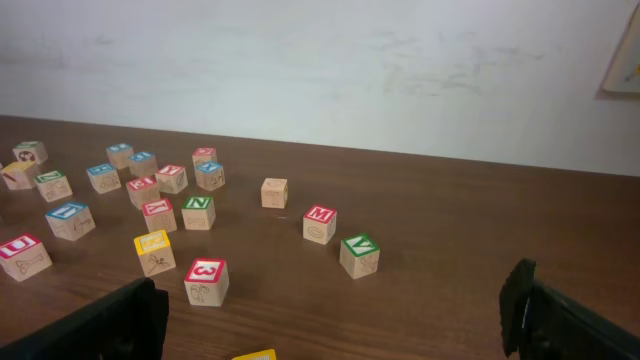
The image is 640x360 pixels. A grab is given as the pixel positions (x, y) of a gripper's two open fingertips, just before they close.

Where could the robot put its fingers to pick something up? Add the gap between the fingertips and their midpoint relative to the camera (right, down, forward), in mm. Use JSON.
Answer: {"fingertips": [[300, 223], [340, 237]], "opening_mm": 53, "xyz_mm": [4, 61, 391]}

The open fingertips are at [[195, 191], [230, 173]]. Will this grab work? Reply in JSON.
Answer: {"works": true}

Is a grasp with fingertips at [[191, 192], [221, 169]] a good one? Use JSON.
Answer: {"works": true}

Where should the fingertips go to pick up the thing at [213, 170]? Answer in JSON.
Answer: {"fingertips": [[192, 190], [226, 171]]}

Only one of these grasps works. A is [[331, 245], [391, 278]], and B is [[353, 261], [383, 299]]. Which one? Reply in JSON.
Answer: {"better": "A", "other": "finger_hits_object"}

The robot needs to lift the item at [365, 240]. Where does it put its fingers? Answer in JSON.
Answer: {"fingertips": [[324, 256], [392, 266]]}

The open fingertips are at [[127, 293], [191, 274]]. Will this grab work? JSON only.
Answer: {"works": false, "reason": "misses"}

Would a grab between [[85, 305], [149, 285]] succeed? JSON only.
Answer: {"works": false, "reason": "misses"}

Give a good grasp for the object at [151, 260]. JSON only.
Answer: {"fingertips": [[129, 268], [182, 250]]}

